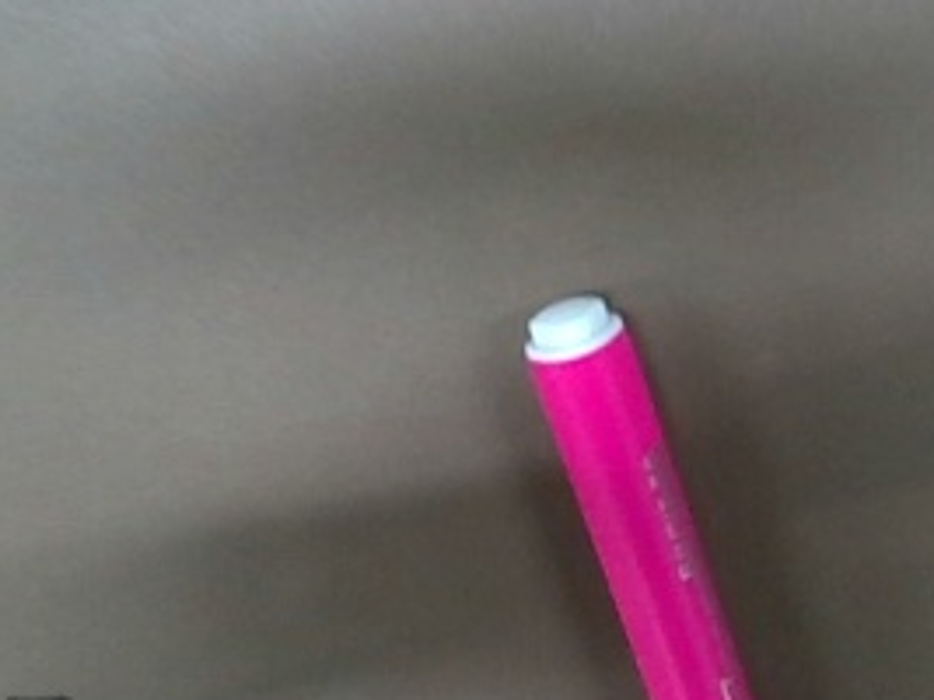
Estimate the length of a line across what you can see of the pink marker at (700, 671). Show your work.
Physical size ~ 1.6 cm
Endpoints: (646, 690), (739, 659)
Size in the image = sqrt((739 - 646)**2 + (690 - 659)**2) = 98 px
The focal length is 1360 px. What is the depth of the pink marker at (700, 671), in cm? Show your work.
Distance = focal length * physical size / size in the image = 1360 * 1.6 / 98 = 22.2 cm
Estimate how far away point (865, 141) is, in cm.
20.7
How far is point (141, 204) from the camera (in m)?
0.206
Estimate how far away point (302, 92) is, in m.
0.203
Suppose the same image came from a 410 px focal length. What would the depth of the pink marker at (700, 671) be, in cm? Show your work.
Distance = focal length * physical size / size in the image = 410 * 1.6 / 98 = 6.7 cm
